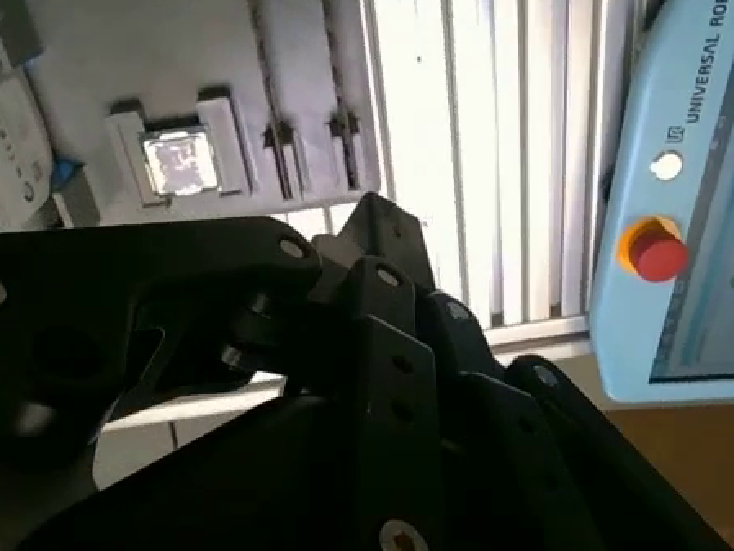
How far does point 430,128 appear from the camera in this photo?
36.2 cm

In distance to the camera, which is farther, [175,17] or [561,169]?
[561,169]

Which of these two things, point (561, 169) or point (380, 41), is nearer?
point (380, 41)

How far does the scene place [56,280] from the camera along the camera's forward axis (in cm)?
7.9

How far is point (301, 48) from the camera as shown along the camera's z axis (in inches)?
12.74

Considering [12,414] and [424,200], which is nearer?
[12,414]

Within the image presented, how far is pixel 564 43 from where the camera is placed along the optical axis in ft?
1.129

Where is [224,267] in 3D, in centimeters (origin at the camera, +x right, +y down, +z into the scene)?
(-2.1, -0.1, 9.8)

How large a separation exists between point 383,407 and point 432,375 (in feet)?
0.049

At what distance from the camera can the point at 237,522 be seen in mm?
67

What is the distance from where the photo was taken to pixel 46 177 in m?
0.324

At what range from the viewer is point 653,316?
40.0cm

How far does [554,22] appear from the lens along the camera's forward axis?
13.29 inches

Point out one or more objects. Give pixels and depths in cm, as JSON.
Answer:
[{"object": "chip", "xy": [179, 162], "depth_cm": 33.9}, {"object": "fixture", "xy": [151, 25], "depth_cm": 31.2}, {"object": "bench slats", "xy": [492, 58], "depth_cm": 34.5}, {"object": "ram", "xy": [259, 48], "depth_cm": 32.2}]

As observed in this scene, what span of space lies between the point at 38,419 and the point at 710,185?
14.80 inches

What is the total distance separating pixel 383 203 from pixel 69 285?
0.292 ft

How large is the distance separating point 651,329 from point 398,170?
0.615 ft

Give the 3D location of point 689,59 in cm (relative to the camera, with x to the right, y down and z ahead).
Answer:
(16.2, -10.9, 32.1)
